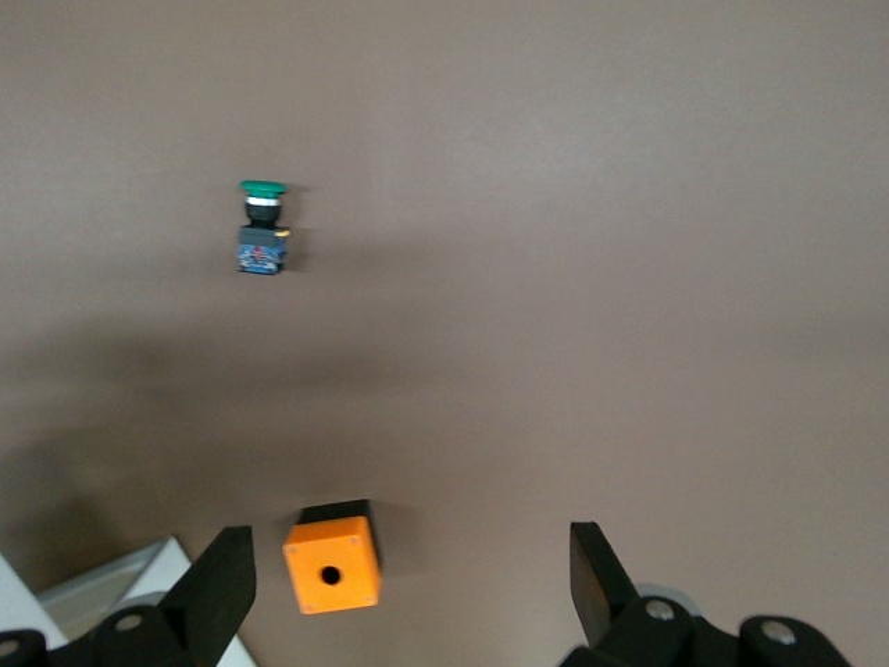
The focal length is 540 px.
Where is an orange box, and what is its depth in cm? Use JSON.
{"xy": [331, 559], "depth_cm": 49.9}
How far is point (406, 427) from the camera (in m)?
0.534
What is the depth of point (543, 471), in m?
0.545
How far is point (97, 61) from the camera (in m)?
0.452
